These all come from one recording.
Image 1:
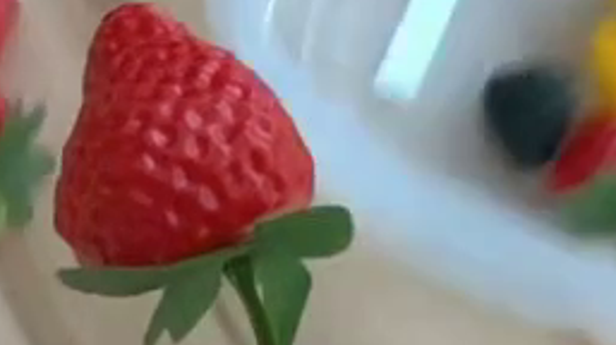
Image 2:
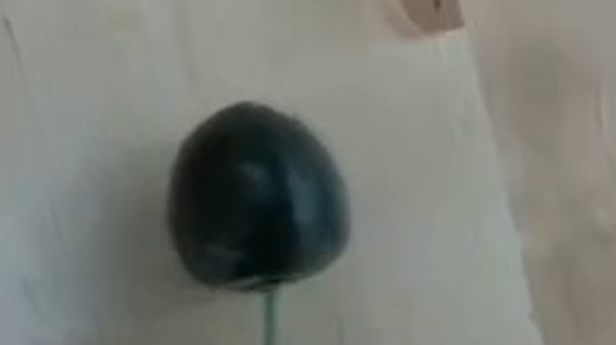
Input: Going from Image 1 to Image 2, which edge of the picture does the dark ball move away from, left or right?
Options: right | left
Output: right
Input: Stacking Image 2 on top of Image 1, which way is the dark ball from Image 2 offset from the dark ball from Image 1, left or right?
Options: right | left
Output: left
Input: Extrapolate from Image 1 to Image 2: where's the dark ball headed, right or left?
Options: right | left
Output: left
